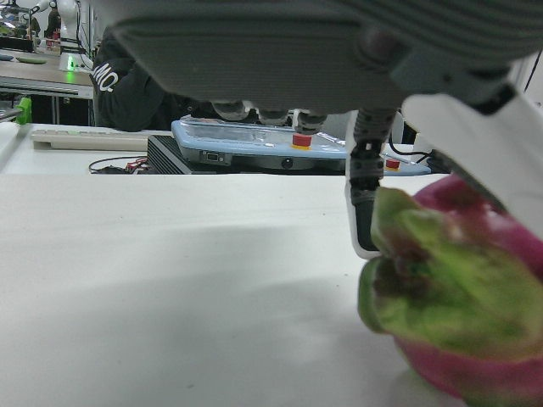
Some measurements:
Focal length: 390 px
From where this photo was taken, how far away is point (362, 295)?
=> Approx. 15.9 centimeters.
hey which is further back, point (257, 131) or point (232, 234)
=> Point (257, 131).
Which has more distance from the camera: point (380, 323) or point (332, 356)?
=> Point (332, 356).
Give the depth of point (172, 73) relative to the camera.
=> Approx. 8.5 centimeters.
Let me know the depth of point (319, 273).
=> Approx. 26.9 centimeters.
